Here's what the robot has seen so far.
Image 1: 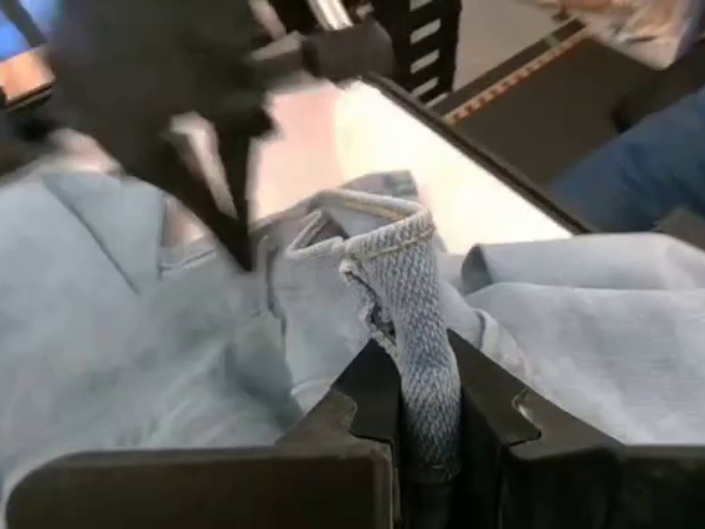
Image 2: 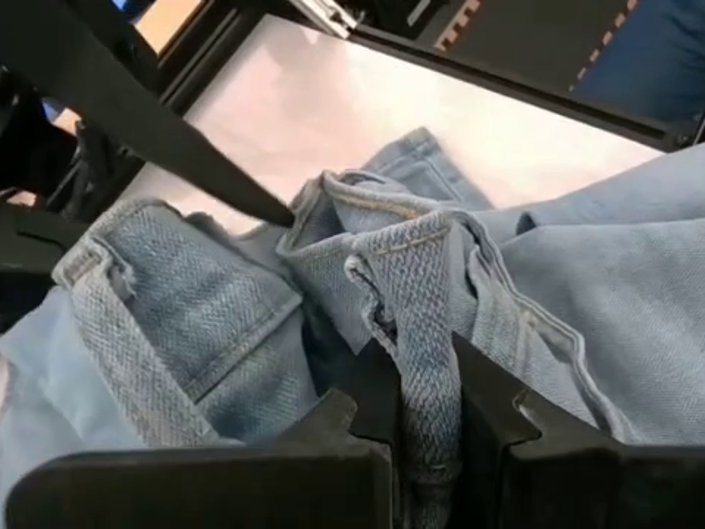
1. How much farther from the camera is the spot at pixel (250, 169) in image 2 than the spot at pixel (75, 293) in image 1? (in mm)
120 mm
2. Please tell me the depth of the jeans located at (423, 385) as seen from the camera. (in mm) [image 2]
78 mm
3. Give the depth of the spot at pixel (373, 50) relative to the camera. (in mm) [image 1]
215 mm
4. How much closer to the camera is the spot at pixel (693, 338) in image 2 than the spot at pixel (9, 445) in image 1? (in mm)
81 mm
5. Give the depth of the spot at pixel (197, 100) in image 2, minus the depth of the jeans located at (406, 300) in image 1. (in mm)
396 mm
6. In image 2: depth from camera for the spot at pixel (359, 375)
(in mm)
80 mm
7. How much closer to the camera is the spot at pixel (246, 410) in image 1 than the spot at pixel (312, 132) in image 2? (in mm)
160 mm
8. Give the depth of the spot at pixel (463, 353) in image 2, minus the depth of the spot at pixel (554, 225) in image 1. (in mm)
-240 mm
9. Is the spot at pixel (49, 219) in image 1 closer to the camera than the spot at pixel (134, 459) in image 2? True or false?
false
